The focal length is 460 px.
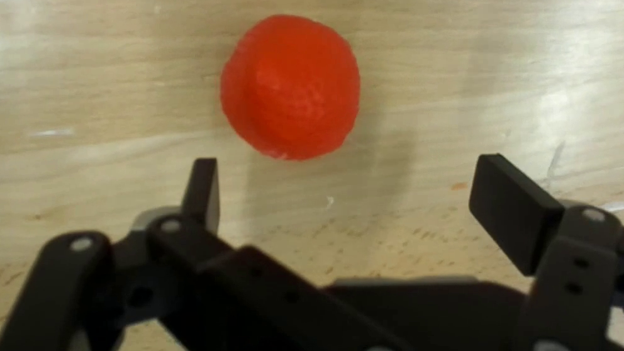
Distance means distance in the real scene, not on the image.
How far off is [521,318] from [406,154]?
102mm

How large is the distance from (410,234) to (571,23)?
94mm

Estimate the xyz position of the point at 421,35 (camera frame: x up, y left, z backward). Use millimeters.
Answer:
(49, -38, -164)

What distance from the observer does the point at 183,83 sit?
16.4 cm

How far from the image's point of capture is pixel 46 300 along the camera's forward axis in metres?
0.083

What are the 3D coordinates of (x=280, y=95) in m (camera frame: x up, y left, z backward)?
(0.023, 0.009, -0.132)

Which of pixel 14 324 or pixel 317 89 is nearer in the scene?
pixel 14 324

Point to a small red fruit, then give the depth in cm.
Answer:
(289, 87), 13.2 cm

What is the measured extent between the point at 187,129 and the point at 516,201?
0.366 feet

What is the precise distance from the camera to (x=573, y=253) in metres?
0.096

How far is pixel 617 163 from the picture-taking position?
0.596 ft

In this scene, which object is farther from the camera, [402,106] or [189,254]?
[402,106]

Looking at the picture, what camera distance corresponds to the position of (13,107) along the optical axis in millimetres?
162

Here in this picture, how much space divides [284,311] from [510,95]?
0.132 m

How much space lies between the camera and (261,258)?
91 millimetres

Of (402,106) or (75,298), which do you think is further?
(402,106)

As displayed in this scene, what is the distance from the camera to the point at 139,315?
0.105 meters

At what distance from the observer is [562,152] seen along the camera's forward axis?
17.9 cm
